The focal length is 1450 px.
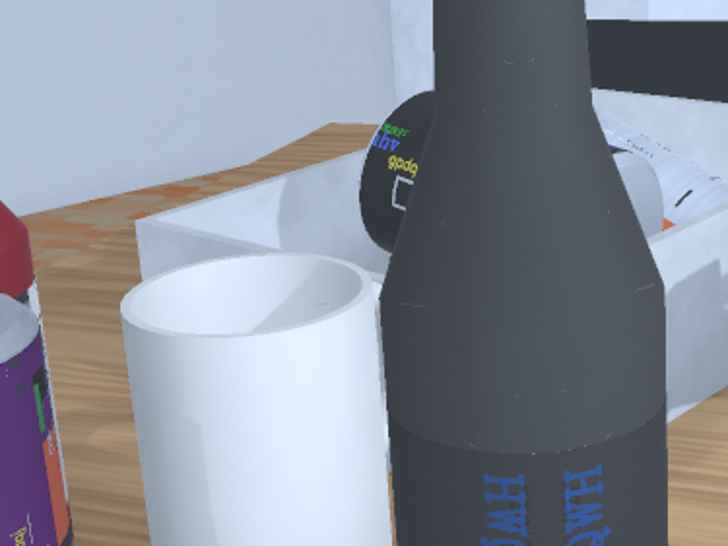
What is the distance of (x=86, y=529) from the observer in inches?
20.23

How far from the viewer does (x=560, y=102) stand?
0.278 metres

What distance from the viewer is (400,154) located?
0.593 m

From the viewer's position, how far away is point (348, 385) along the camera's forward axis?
1.381 ft

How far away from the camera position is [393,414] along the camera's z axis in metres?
0.304

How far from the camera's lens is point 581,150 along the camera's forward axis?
281 mm

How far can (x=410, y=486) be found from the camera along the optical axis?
0.993ft

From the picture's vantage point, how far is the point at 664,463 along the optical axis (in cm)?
30.5

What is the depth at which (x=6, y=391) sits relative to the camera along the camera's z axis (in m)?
0.383
